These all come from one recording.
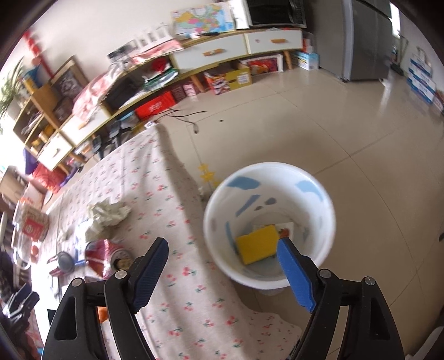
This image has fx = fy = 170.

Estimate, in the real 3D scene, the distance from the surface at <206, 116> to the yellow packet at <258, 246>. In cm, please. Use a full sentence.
A string stretched from the surface at <206, 116> to the yellow packet at <258, 246> would measure 81.0 centimeters.
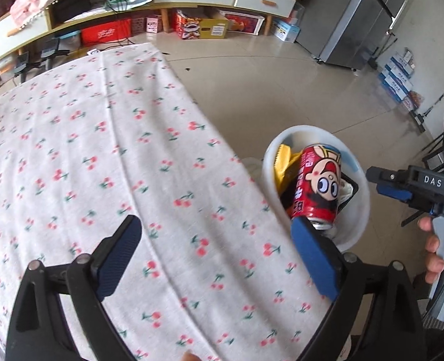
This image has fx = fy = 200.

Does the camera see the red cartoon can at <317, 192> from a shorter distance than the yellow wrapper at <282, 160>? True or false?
true
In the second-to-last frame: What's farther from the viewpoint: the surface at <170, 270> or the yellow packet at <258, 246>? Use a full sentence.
Of the two, the surface at <170, 270> and the yellow packet at <258, 246>, the farther is the yellow packet at <258, 246>.
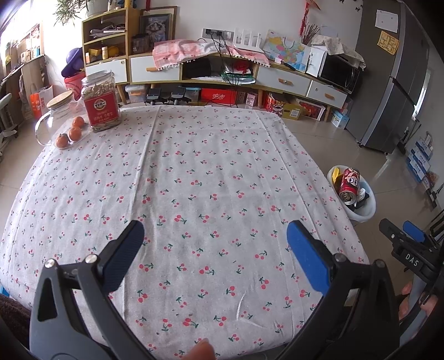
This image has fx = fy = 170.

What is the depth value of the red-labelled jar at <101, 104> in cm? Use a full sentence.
In this image, the depth of the red-labelled jar at <101, 104> is roughly 32.8 centimeters.
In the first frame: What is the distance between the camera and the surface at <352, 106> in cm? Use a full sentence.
The distance from the camera to the surface at <352, 106> is 71.4 centimeters.
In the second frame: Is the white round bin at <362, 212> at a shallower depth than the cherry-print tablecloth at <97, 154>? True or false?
false
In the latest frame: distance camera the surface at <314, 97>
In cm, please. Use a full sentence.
The distance from the camera to the surface at <314, 97> is 119.6 centimeters.
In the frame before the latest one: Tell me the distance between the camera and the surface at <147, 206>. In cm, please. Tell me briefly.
The depth of the surface at <147, 206> is 15.7 centimeters.
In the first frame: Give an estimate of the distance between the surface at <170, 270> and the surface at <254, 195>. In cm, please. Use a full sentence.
The estimated distance from the surface at <254, 195> to the surface at <170, 270> is 20.7 centimeters.
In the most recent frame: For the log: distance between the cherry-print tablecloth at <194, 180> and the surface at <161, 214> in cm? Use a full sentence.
Going straight from the cherry-print tablecloth at <194, 180> to the surface at <161, 214> covers 8.8 centimeters.
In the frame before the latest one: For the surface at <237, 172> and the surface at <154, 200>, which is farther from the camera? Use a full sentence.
Of the surface at <237, 172> and the surface at <154, 200>, the one with the larger depth is the surface at <237, 172>.
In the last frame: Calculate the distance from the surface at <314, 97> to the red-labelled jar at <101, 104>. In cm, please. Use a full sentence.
The direct distance between the surface at <314, 97> and the red-labelled jar at <101, 104> works out to 152.0 centimeters.
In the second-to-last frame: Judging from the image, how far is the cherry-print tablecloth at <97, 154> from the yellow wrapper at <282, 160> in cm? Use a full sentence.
The actual distance between the cherry-print tablecloth at <97, 154> and the yellow wrapper at <282, 160> is close to 20.1 centimeters.
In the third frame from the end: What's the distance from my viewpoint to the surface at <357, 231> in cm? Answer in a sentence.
The camera's distance to the surface at <357, 231> comes out to 43.7 centimeters.
